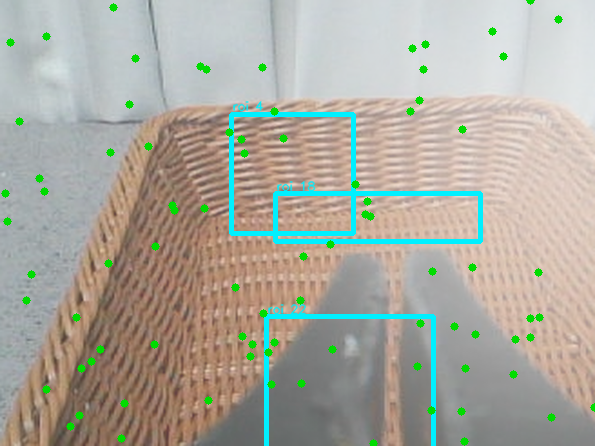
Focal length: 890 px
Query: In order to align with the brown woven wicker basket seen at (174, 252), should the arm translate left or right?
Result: Left.
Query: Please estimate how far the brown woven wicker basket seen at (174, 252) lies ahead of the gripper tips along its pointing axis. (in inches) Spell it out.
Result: Eleven inches.
